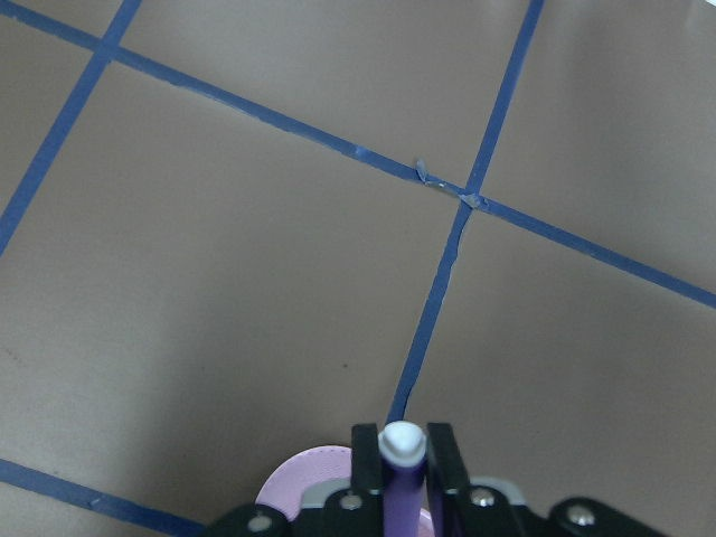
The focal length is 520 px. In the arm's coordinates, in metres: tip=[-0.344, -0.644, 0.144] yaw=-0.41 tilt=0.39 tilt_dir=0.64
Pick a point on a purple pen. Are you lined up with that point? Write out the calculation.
Purple pen: at (402, 492)
Going straight down, the gripper lands at: (401, 456)
Error right in the picture ~ -0.003 m
Error up in the picture ~ -0.009 m
Picture right, in the arm's axes = (cos(yaw), sin(yaw)) = (cos(-0.41), sin(-0.41)) = (0.917, -0.399)
Picture up, in the arm's axes = (-sin(yaw), cos(yaw)) = (0.399, 0.917)
Move = error right * picture right + error up * picture up = -0.003 * (0.917, -0.399) + (-0.009) * (0.399, 0.917) = (-0.006, -0.007) m
Target = tip + move = (-0.344, -0.644) + (-0.006, -0.007) = (-0.350, -0.651) m
Length of the move = sqrt((-0.006)**2 + (-0.007)**2) = 0.009 m
Lined up (within 0.02 m)? 0.009 < 0.02, so yes
